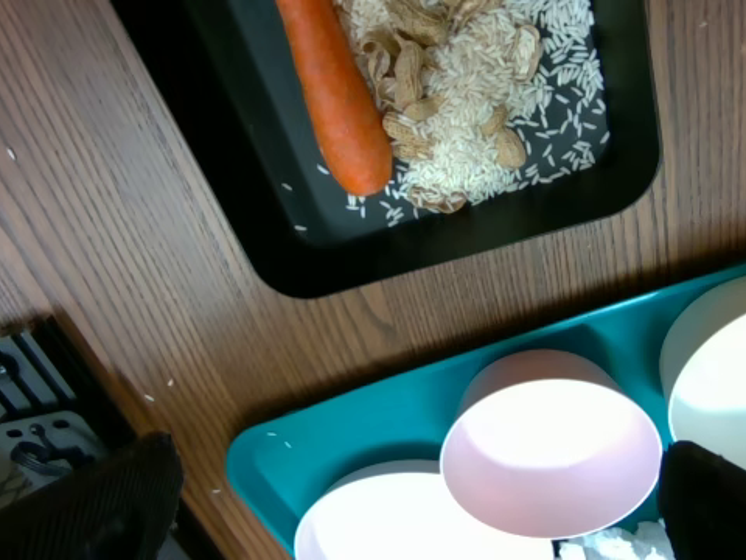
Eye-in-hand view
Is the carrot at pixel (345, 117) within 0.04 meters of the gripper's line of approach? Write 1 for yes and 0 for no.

0

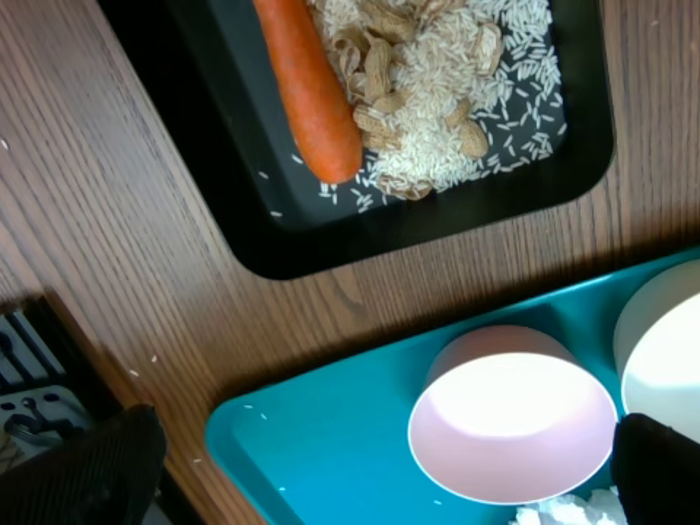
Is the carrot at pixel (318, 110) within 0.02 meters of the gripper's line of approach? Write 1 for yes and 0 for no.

0

